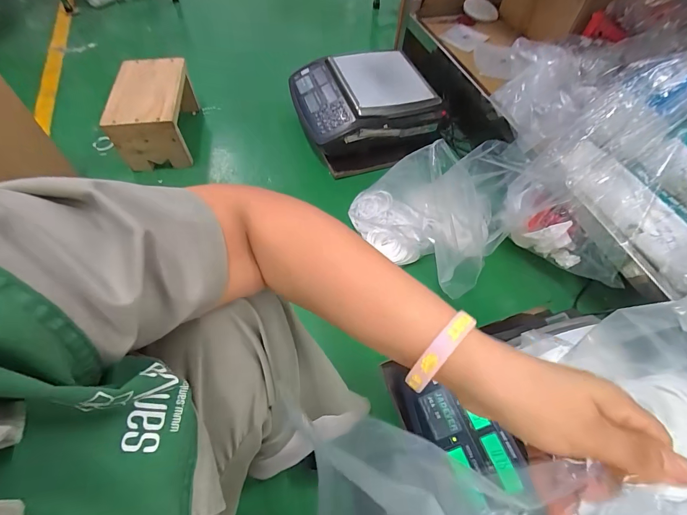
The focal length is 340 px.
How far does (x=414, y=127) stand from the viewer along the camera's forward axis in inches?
36.30

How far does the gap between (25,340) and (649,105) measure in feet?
2.77

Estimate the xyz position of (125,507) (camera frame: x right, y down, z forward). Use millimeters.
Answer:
(-103, 119, 160)

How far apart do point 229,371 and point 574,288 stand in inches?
31.80

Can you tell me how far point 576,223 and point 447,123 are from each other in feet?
1.73

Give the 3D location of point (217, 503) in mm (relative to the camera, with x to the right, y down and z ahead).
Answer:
(-80, 156, 214)

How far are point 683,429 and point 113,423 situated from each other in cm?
63.3

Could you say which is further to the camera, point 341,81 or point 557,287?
point 341,81

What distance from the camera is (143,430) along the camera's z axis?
0.18 m

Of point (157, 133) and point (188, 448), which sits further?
point (157, 133)

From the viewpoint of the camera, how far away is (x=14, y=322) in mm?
135

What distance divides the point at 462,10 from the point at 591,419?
1.38 metres

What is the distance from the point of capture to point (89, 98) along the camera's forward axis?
1.21m

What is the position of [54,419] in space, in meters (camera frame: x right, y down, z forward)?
(-0.141, 0.079, 0.164)

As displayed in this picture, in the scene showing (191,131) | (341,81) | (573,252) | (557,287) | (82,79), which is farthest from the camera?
(82,79)

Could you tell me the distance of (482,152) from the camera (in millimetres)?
597

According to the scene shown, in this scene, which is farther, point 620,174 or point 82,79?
point 82,79

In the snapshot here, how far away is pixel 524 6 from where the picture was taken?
973 mm

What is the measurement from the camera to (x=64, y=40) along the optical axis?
1.36 m

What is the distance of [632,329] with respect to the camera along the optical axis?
0.38 metres

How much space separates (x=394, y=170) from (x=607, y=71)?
0.56 meters

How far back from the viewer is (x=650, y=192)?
1.916 ft

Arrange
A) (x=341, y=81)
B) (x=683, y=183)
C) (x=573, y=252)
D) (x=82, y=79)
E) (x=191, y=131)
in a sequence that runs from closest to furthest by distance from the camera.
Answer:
(x=683, y=183) → (x=573, y=252) → (x=341, y=81) → (x=191, y=131) → (x=82, y=79)
